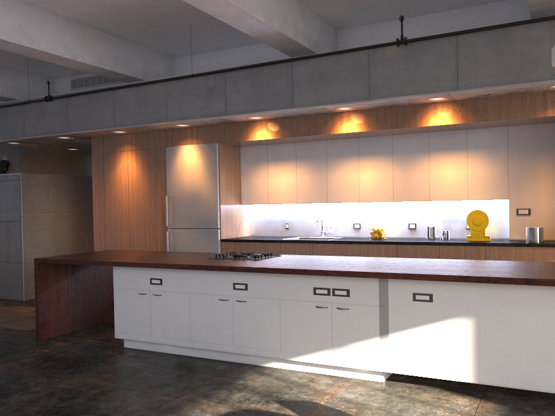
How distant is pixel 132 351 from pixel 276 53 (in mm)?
4653

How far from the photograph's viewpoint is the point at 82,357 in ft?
18.1

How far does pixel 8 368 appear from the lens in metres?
5.20

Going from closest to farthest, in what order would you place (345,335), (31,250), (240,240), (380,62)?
(345,335), (380,62), (240,240), (31,250)

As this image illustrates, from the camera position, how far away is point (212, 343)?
5.20 meters

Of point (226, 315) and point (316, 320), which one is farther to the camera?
point (226, 315)

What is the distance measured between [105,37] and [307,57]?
3.06 meters

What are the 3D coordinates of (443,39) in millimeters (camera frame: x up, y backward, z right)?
(1837, -5644, 1802)

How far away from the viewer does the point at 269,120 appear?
7290mm

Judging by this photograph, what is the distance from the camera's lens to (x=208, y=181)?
774cm

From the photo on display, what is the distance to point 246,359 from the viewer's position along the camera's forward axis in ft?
16.7

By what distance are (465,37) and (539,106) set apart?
1124 millimetres

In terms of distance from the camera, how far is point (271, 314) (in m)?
4.87

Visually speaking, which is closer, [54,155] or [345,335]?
[345,335]

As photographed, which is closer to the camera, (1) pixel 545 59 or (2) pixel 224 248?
(1) pixel 545 59

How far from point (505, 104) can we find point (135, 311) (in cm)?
466

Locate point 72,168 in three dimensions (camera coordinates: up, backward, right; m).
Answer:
(0.74, -10.21, -3.87)

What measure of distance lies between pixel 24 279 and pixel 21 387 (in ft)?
16.1

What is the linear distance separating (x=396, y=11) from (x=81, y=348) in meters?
5.51

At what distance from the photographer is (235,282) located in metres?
5.06

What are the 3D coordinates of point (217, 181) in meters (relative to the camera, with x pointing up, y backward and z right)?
(0.38, -7.68, -0.86)

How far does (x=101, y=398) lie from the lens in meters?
4.30

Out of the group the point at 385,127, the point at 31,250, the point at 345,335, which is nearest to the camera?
the point at 345,335
